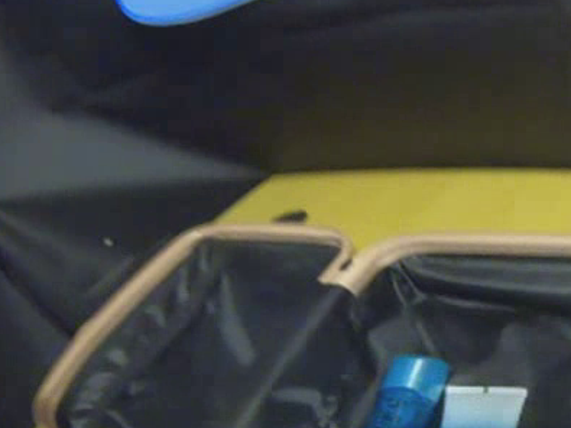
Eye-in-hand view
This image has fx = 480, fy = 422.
**Question:** Distance, pixel (466, 418) to pixel (354, 269)? Give it in cm.
**Answer:** My estimate is 14.1 centimetres.

**Question:** Give the depth of pixel (255, 146) relative to the camera. Give it in cm.
**Answer:** Depth: 59.3 centimetres.

**Question:** Tell me how far into the scene pixel (354, 269) sits, measured from the camera. Give it in cm.
**Answer:** 32.3 centimetres from the camera.

**Question:** what depth is pixel (214, 133) at
Give it in cm.
**Answer:** Approximately 56.8 centimetres.

**Question:** Let me check the distance from pixel (479, 68) to pixel (214, 133). Give it in cm.
**Answer:** Around 32.7 centimetres.

